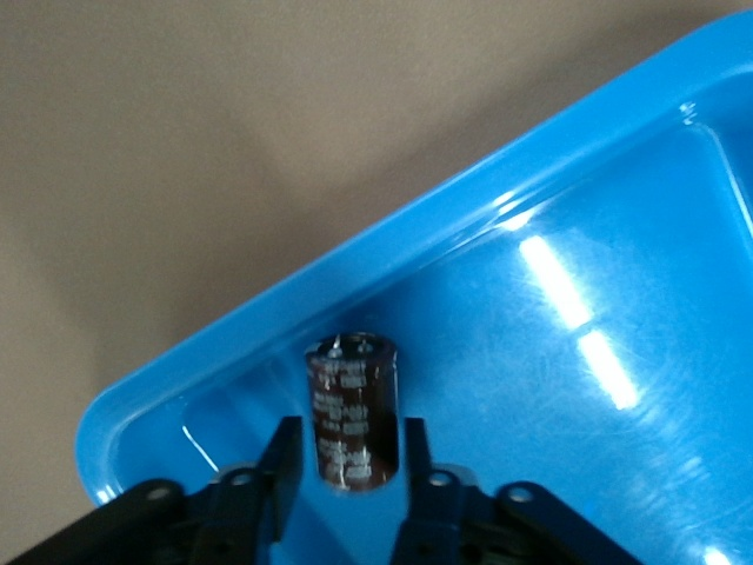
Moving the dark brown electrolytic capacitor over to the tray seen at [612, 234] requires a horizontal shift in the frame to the right.
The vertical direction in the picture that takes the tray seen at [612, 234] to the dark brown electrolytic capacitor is down.
